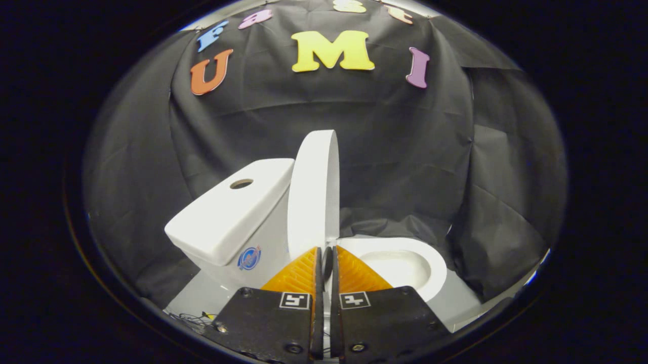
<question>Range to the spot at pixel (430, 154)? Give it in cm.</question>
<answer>Approximately 83.3 centimetres</answer>
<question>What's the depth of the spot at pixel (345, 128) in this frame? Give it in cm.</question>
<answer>Approximately 79.4 centimetres</answer>
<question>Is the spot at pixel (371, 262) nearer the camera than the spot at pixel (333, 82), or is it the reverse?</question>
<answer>The spot at pixel (371, 262)</answer>
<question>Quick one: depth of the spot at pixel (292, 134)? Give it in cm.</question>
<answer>Approximately 80.3 centimetres</answer>
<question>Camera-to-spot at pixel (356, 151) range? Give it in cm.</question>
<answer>Approximately 86.9 centimetres</answer>
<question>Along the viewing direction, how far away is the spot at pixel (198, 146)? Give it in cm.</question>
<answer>Approximately 78.6 centimetres</answer>
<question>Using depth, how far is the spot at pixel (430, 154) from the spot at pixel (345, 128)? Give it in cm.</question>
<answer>Approximately 54.2 centimetres</answer>
